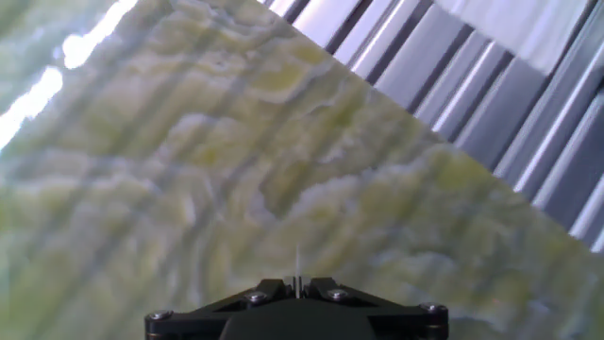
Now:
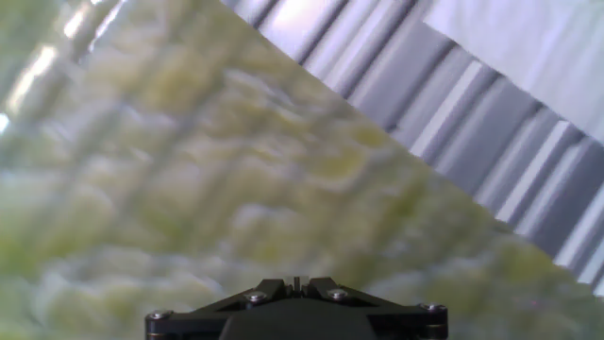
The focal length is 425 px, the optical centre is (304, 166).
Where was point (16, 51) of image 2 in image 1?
[6, 14]
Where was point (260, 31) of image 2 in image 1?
out of view
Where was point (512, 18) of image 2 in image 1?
out of view
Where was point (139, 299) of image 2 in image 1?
[130, 266]
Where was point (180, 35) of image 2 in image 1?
out of view
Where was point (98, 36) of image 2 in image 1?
out of view
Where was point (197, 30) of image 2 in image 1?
out of view
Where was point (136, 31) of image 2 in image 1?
out of view
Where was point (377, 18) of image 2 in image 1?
out of view
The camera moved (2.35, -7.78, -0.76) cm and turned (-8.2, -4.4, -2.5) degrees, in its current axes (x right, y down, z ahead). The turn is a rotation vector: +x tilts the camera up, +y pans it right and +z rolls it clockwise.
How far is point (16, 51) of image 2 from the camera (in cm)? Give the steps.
Same point in image 1: (6, 14)
Lens distortion: small
Corrected for the turn = (6, 14) rotated by (8.2, 4.4, 2.5) degrees = (43, -62)
Disparity in y = -62 − 51 = -113 px
Pixels from centre = -62 − 166 = -228 px
Depth = (focal length × move down − pixels from centre × move ahead) / disparity = (425 × (-7.78) − (-228) × (-0.76)) / (-113) = (-3306.5 − 173.28) / (-113) = -3479.78 / (-113) = 30.8 cm
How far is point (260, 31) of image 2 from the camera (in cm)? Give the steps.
Same point in image 1: out of view, so can't triangulate
Depth by eye ≈ 31.7 cm
